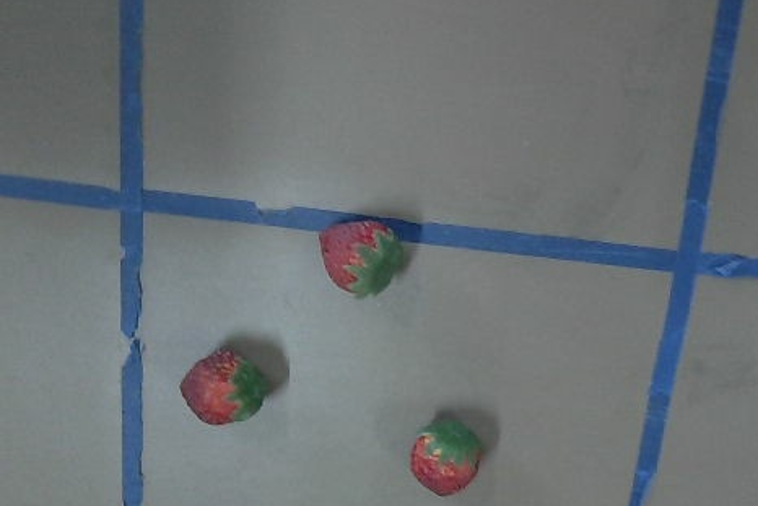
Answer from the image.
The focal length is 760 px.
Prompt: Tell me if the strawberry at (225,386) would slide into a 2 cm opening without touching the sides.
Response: No

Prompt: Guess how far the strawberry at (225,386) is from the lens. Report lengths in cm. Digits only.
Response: 31.9

